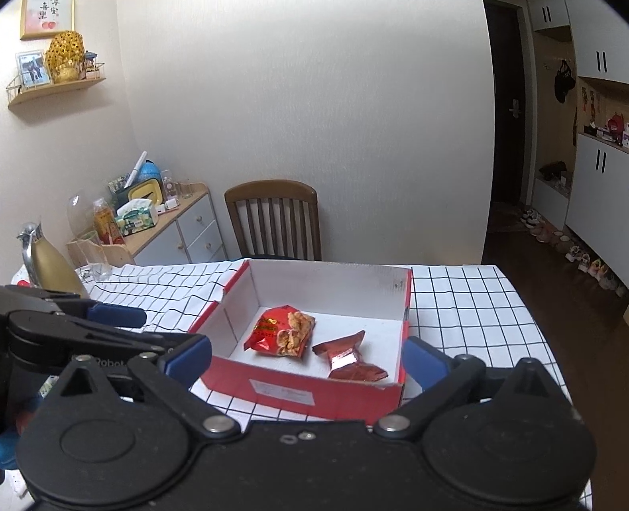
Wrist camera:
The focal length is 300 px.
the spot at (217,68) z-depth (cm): 100.0
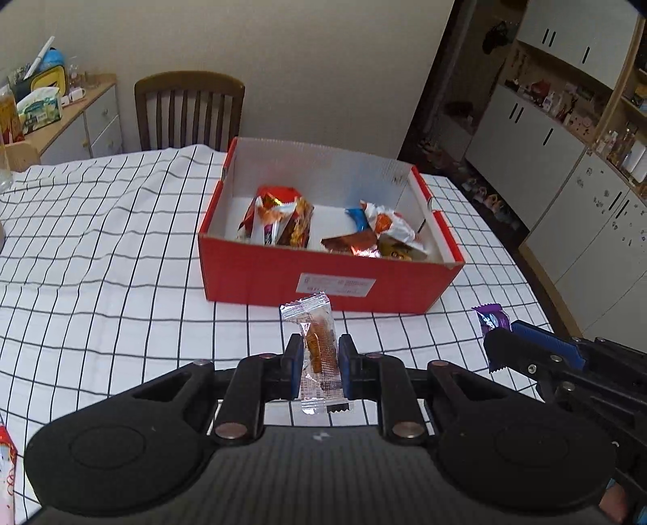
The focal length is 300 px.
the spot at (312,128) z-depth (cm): 120.0
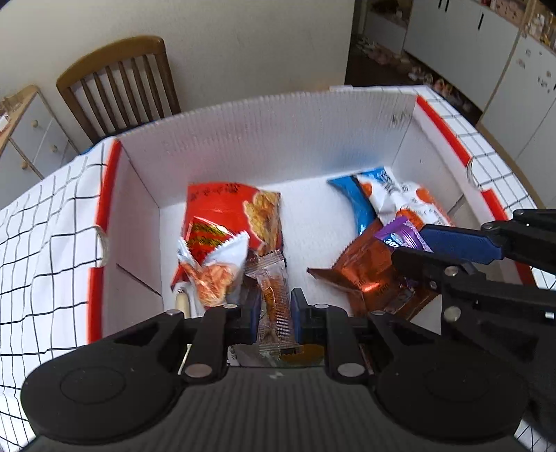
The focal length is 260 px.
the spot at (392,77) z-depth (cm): 176.1
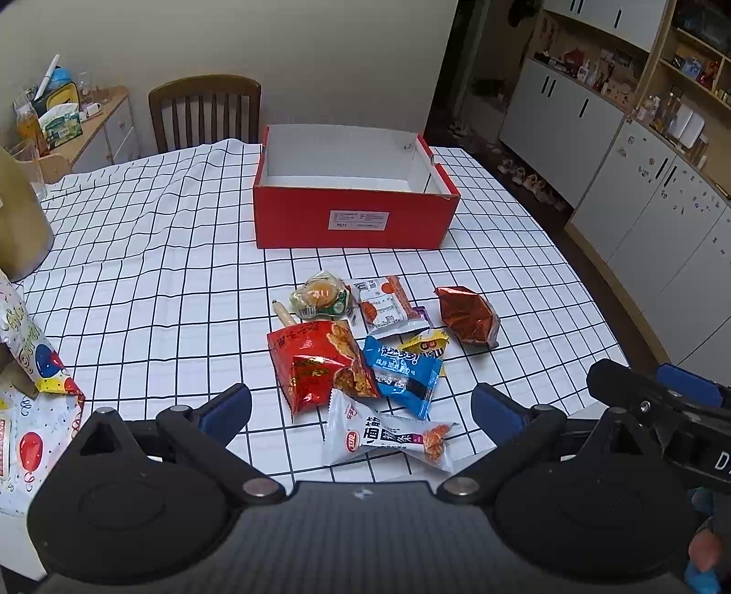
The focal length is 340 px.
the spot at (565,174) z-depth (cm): 193.2
